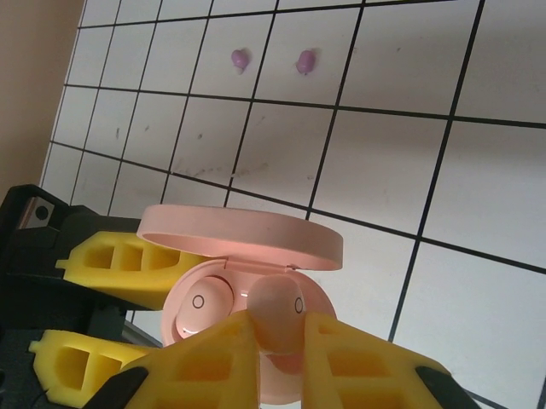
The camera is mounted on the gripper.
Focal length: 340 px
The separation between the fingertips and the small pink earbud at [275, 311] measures 1.4 centimeters.
